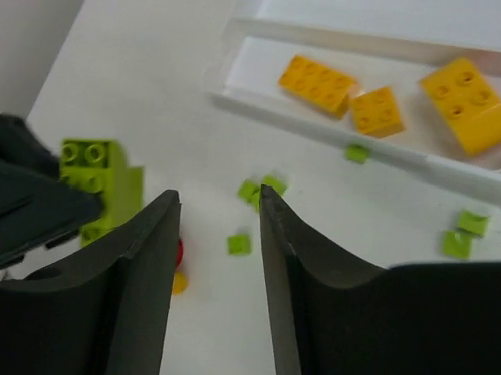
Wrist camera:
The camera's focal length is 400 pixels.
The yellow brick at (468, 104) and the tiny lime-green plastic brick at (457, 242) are 0.088 metres apart.
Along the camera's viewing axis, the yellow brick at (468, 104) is 0.242 metres out.
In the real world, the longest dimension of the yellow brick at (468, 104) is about 0.058 metres.
